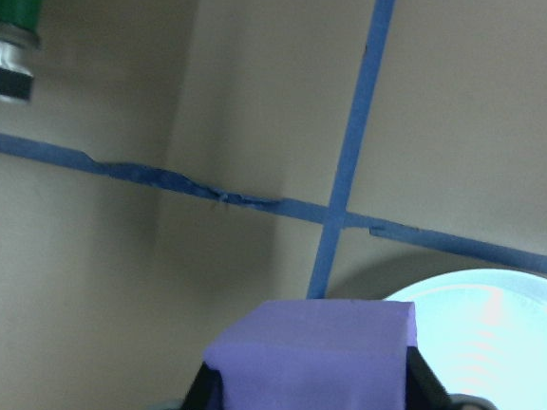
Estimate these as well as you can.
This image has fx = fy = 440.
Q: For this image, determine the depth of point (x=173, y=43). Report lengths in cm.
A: 23.4
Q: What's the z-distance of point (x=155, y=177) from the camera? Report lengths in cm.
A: 24.1
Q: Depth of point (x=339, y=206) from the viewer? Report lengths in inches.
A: 9.7
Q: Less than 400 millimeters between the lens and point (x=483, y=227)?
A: Yes.
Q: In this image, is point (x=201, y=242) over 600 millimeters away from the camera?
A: No.
